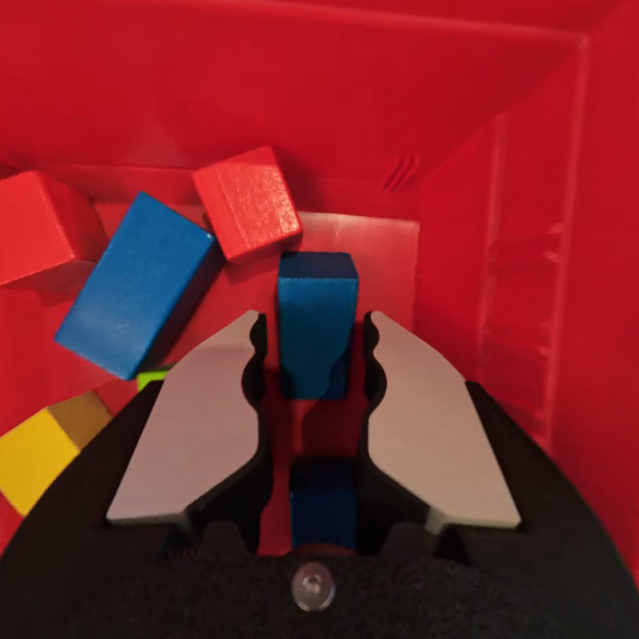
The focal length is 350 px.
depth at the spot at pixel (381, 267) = 15.9 centimeters.
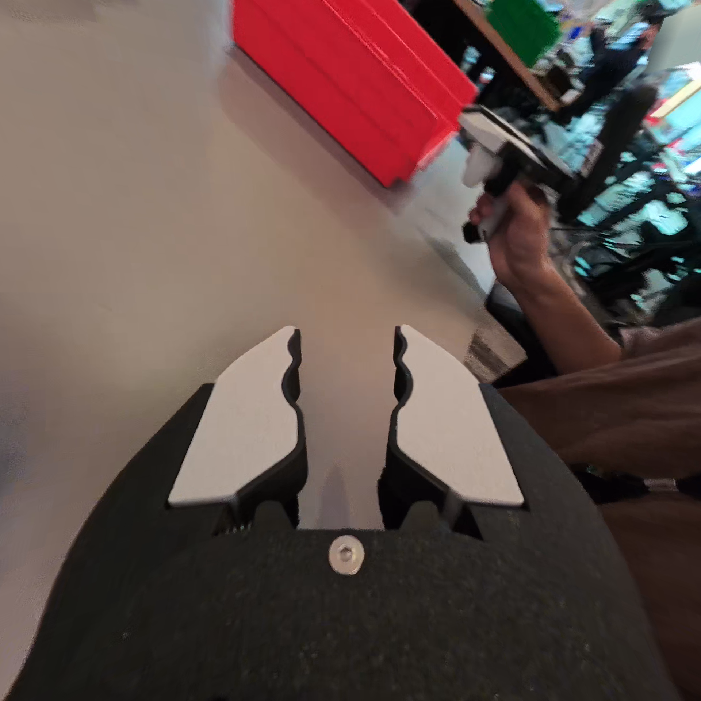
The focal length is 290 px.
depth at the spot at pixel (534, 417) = 33.9 centimeters.
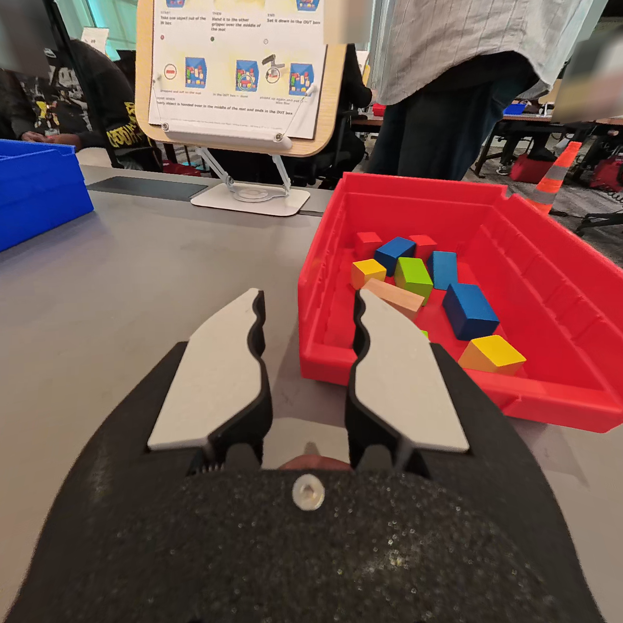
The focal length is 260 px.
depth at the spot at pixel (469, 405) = 7.0 centimeters.
